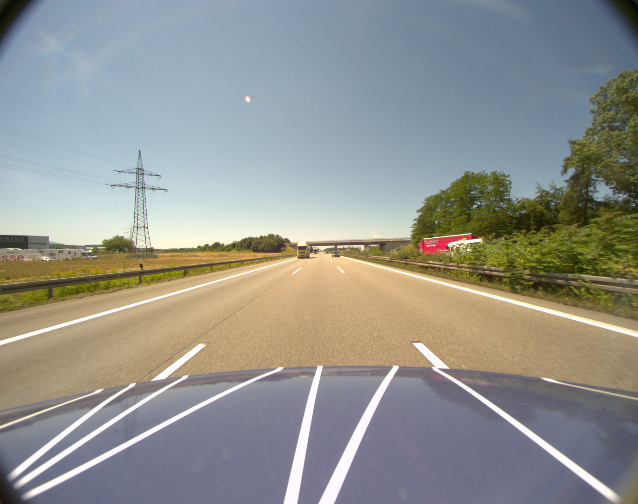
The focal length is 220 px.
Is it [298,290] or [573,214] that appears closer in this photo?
[298,290]

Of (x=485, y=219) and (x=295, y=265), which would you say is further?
(x=485, y=219)

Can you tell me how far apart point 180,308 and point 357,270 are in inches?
520

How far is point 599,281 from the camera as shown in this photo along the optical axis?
5529mm

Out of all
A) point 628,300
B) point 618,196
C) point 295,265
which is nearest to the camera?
point 628,300

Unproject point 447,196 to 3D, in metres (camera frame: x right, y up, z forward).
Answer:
(32.31, 14.62, 56.77)

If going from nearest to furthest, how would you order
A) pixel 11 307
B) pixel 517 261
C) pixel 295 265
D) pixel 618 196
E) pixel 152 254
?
1. pixel 517 261
2. pixel 11 307
3. pixel 295 265
4. pixel 618 196
5. pixel 152 254

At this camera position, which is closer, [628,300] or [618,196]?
[628,300]

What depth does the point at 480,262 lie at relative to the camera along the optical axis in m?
9.42

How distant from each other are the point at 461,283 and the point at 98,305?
14064 mm

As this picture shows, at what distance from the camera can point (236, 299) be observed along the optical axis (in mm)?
8042

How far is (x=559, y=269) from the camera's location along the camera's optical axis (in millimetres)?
6021

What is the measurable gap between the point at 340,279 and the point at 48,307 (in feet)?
38.4

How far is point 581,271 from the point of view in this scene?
5.76 metres

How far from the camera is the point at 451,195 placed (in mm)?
56576

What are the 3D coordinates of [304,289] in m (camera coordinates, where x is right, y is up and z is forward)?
(-0.68, -1.52, 9.65)

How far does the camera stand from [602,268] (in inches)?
203

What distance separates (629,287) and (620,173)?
47.5 metres

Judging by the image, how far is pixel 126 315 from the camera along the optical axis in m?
6.35

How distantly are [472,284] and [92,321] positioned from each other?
12868 millimetres

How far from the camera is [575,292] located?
19.1ft

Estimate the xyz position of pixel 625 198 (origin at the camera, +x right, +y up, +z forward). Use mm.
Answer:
(47316, 8591, 34702)

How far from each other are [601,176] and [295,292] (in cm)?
4944
